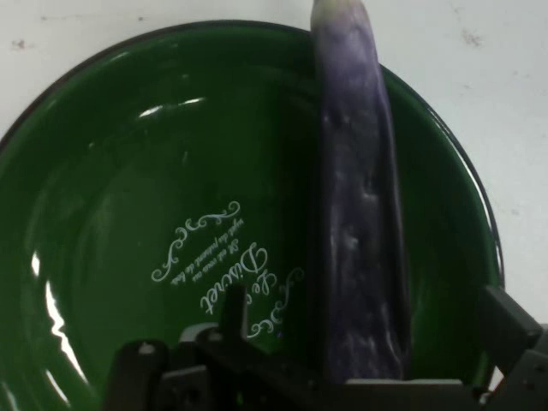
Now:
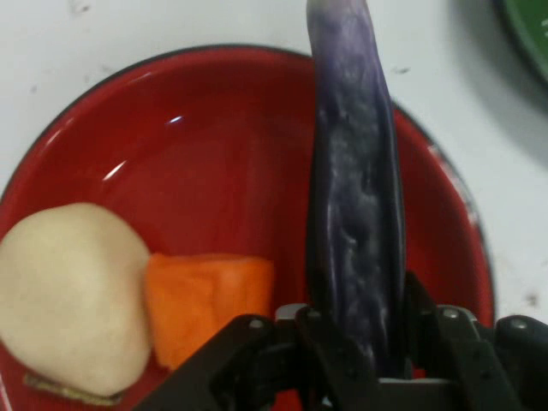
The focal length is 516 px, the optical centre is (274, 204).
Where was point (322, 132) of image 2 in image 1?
moved
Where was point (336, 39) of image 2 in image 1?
moved
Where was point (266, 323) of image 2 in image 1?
on the gripper
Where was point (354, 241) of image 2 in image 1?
moved
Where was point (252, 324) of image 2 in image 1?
on the gripper
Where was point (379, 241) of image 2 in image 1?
moved
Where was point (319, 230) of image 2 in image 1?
moved
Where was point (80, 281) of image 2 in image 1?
out of view
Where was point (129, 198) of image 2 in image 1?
out of view
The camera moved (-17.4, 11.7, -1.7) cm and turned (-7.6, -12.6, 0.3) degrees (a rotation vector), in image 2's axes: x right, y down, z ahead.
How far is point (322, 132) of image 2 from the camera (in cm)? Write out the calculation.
In image 1: it moved, so can't triangulate
Depth ~ 17.4 cm
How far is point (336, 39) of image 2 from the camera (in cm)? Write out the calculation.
In image 1: it moved, so can't triangulate
Depth ~ 17.5 cm
